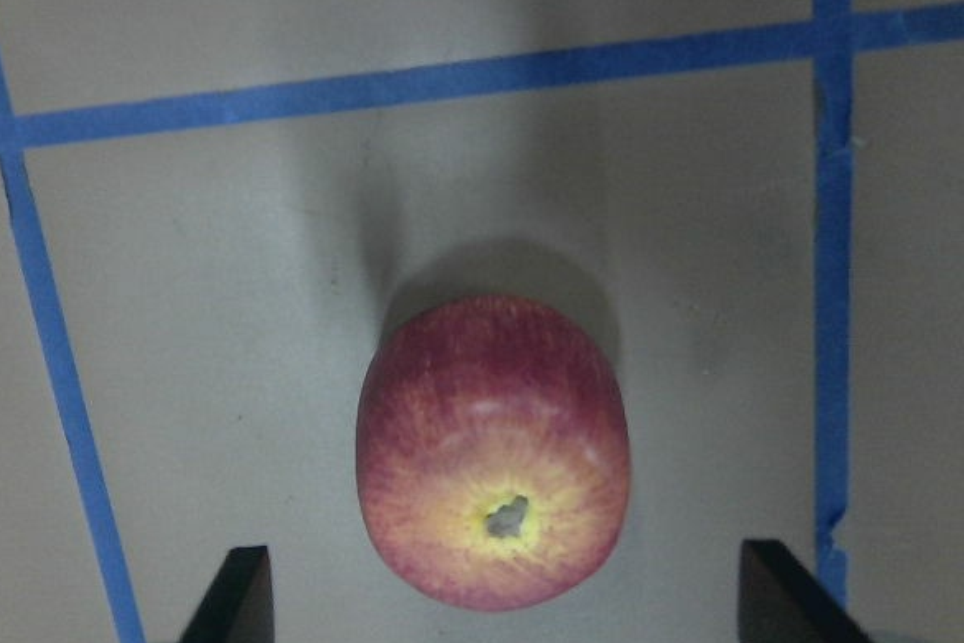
fingertips to the maroon apple located at (x=493, y=455):
2 cm
